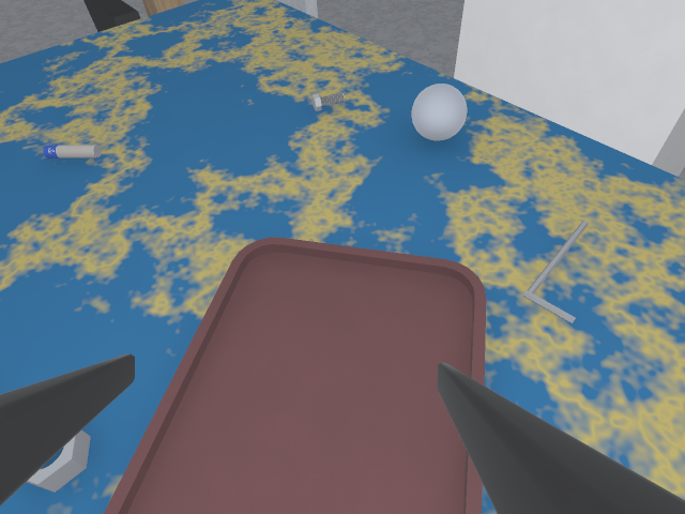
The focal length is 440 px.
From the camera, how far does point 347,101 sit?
40.9cm

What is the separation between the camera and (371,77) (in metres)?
0.435

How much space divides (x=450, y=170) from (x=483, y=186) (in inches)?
1.13

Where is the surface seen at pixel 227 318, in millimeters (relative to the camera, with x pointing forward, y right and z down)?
(253, -66, 35)

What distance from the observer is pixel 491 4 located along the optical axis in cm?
111.1

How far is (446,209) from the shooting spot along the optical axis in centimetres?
30.7

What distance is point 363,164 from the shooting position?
345 mm

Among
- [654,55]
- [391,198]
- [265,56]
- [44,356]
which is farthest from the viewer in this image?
[654,55]

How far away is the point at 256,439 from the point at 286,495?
2.9 cm

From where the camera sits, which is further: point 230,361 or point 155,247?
point 155,247

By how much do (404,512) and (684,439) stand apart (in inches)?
5.21

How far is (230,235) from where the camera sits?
30.2cm

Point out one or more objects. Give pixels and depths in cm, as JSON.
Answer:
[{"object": "hex key", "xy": [548, 270], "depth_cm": 26.3}, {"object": "battery", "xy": [72, 151], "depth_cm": 36.4}, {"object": "ball", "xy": [439, 111], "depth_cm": 32.8}, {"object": "tray", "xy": [317, 390], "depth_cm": 22.2}, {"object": "bolt", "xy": [326, 101], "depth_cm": 39.7}, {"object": "nut", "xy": [64, 465], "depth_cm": 19.5}]

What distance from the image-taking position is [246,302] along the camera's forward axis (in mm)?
260

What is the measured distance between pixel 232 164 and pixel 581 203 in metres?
0.260

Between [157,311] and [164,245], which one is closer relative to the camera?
[157,311]

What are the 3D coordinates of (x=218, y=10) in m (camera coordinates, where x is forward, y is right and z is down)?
(0.575, -0.161, -0.321)

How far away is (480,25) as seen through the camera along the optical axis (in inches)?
45.89
